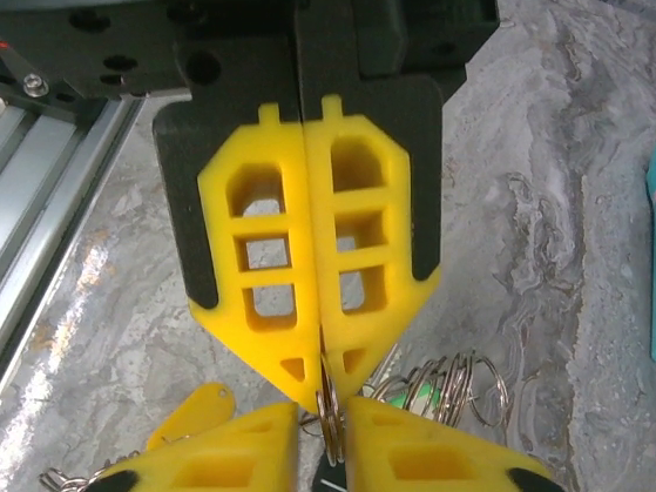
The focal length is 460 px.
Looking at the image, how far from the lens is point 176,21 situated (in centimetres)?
7.9

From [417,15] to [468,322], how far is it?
0.714 ft

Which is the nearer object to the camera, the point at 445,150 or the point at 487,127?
the point at 445,150

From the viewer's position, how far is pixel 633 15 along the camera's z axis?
52.6cm

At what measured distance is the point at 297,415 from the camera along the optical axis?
0.09 m

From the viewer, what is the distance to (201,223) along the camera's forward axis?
83 mm

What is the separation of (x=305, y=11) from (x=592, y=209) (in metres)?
0.35

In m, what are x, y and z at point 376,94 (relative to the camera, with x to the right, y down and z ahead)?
(0.009, -0.027, 0.082)

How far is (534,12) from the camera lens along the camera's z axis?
47.5 cm

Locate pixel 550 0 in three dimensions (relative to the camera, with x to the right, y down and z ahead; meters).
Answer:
(0.240, -0.264, 0.494)

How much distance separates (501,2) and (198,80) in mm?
485

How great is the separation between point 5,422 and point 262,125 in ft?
0.67

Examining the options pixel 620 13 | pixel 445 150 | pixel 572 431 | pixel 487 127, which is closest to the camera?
pixel 572 431

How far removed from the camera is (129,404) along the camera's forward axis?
21.5 cm

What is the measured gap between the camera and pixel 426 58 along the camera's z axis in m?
0.11

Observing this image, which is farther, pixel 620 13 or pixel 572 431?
pixel 620 13

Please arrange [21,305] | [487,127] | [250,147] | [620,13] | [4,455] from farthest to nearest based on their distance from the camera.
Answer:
[620,13] > [487,127] > [21,305] > [4,455] > [250,147]

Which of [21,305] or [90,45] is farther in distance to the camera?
[21,305]

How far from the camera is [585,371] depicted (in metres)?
0.29

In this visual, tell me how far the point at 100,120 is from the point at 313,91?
0.822 feet

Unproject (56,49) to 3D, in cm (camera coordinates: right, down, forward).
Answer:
(-4.9, -3.5, 8.1)

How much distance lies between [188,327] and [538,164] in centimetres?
29.5

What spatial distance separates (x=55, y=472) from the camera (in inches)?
7.69
